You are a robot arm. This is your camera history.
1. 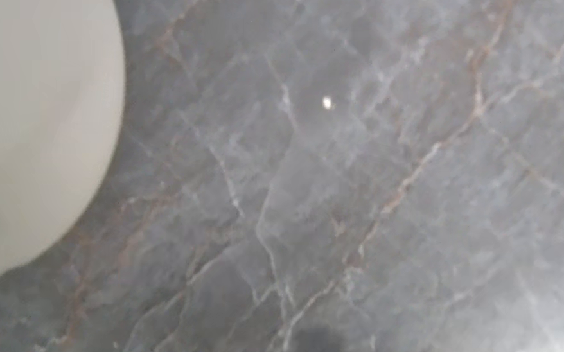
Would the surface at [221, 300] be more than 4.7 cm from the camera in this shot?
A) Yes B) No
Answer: A
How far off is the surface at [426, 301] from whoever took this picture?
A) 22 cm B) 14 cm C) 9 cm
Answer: C
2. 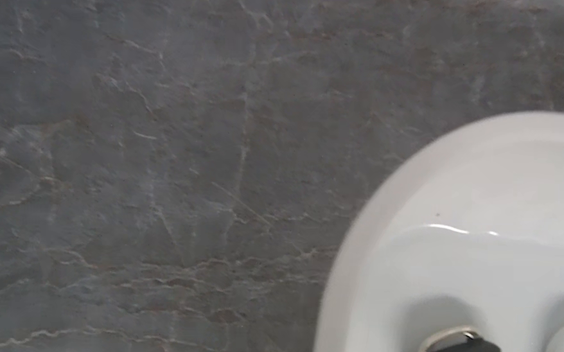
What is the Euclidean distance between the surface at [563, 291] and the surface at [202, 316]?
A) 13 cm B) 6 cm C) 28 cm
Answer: A
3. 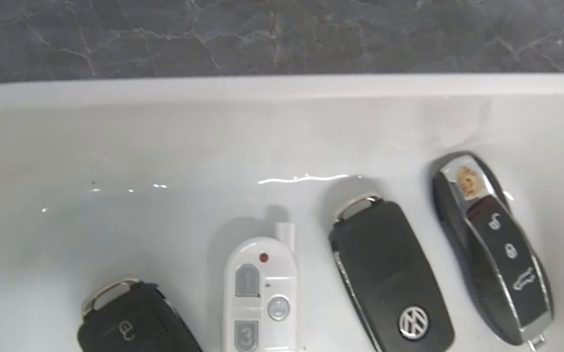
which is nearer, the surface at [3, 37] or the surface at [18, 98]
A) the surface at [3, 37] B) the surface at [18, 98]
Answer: B
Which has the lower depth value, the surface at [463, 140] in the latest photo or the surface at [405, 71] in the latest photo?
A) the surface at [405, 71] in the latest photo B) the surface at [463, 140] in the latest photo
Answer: B
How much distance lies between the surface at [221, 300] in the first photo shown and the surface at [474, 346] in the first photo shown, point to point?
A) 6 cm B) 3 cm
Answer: A
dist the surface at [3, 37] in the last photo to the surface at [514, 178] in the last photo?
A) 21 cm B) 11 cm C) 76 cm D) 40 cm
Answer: A
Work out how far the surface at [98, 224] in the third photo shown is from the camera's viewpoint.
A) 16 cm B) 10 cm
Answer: A
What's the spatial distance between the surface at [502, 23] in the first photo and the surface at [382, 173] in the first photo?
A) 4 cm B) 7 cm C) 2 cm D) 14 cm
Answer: A
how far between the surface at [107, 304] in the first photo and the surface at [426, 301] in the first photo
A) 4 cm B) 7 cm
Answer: B
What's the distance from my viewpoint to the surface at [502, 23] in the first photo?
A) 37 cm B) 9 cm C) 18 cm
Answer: B
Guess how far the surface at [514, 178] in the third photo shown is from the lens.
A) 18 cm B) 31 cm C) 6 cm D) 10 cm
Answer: A
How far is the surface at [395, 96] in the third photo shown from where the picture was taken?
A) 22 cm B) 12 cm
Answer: B
